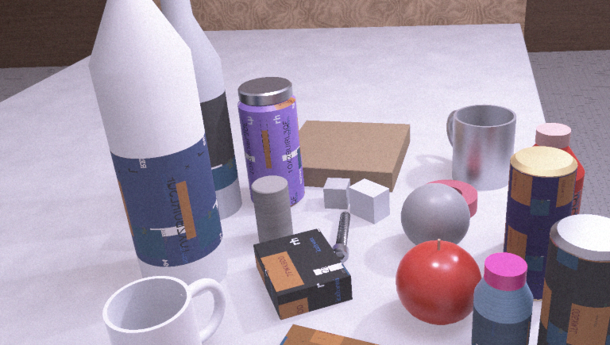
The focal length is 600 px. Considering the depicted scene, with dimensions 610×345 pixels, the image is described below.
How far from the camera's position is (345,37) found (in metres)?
1.42

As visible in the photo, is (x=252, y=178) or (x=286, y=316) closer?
(x=286, y=316)

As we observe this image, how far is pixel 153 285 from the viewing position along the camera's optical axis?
0.48 metres

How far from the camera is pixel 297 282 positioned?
0.55m

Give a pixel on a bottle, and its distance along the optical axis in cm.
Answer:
(156,137), 51.0 cm

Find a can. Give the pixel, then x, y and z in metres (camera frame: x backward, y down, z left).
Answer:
(537,206), at (-0.494, 0.028, -0.192)

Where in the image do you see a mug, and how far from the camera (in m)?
(482, 145), 0.698 m

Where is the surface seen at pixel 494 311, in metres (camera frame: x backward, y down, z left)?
(-0.439, 0.102, -0.139)

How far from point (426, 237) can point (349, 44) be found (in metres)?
0.85

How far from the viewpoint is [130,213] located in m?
0.56

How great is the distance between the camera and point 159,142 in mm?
512

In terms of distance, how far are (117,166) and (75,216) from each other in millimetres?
255

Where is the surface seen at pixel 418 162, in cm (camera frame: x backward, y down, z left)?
(-80.6, -1.3, -15.4)

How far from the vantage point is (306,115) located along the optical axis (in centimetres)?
99.6

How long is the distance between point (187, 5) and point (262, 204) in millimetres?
225

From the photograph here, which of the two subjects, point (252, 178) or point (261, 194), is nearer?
point (261, 194)

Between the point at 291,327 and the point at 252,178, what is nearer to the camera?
the point at 291,327

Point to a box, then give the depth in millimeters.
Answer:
(302, 274), 559 millimeters

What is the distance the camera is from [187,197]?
54.5 cm

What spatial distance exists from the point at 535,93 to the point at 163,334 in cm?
78.5

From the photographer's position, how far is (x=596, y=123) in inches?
102.66
